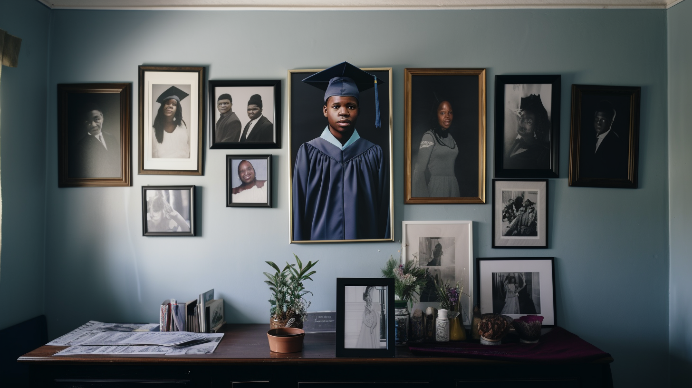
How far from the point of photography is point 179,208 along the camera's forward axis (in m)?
2.46

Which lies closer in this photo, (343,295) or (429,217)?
(343,295)

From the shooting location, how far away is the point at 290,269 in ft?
7.98

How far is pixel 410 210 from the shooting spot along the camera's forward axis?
247 cm

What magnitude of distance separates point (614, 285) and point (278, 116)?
2.33 m

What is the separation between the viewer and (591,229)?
2479mm

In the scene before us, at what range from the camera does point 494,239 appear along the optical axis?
2.46m

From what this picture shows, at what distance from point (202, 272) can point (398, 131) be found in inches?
59.1

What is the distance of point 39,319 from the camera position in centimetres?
240

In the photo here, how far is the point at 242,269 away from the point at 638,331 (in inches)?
97.5

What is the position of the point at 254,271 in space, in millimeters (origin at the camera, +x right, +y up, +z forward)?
(-567, -481, 2477)

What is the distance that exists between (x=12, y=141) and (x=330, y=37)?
195cm

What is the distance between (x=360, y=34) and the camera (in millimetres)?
2492

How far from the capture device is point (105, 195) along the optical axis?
98.2 inches

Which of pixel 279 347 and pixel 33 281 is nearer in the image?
pixel 279 347

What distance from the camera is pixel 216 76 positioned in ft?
8.20

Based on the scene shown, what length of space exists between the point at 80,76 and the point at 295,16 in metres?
1.40

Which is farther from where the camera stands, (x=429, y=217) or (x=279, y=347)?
(x=429, y=217)

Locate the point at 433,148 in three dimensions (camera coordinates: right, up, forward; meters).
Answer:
(0.54, 0.28, 2.46)

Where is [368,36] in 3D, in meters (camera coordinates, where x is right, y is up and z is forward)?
(0.14, 0.98, 2.49)

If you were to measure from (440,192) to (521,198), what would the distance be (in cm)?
50
